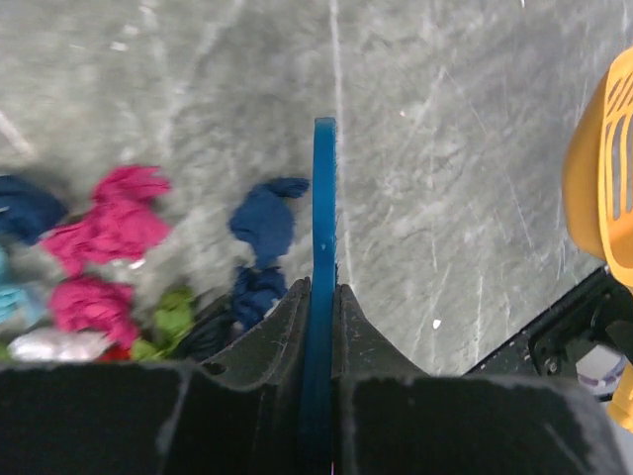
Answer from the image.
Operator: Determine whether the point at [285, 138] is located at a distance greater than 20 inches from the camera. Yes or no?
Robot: No.
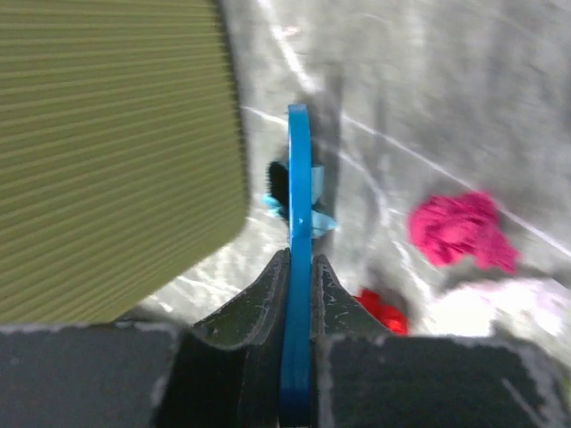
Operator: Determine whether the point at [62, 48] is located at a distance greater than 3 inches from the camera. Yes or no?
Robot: Yes.
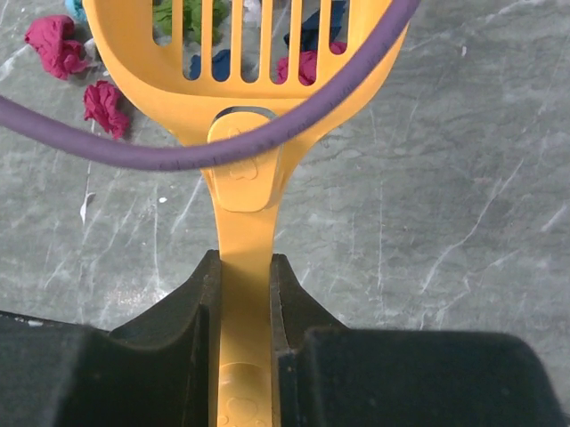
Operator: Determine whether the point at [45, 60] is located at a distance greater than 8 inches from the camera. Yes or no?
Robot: Yes.
